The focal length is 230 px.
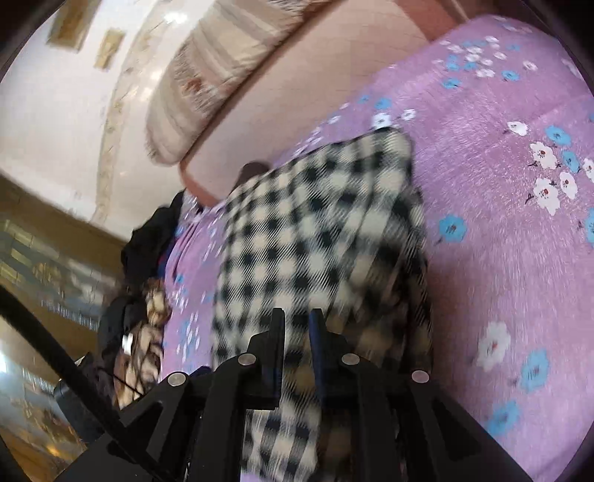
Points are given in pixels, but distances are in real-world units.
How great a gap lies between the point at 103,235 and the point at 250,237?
144.8cm

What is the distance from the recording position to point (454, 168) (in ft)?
0.478

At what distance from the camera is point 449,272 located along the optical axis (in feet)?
0.426

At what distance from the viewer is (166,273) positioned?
0.698 metres

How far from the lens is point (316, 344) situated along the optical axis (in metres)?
0.097

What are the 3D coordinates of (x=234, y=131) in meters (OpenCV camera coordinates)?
(-0.133, -0.278, 0.447)

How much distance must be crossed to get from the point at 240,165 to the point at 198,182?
154mm

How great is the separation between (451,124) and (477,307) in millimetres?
172

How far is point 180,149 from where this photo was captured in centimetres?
48.7

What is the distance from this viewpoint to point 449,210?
0.143 meters

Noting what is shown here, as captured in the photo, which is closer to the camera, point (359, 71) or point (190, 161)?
point (359, 71)

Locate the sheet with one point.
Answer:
[501,222]

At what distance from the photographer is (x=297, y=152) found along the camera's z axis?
0.397 meters

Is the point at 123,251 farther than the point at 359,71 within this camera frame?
Yes

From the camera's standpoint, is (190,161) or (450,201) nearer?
(450,201)

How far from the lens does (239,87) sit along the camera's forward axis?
368mm

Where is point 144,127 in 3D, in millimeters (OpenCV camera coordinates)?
(-603, -518, 667)

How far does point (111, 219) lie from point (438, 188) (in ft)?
5.368
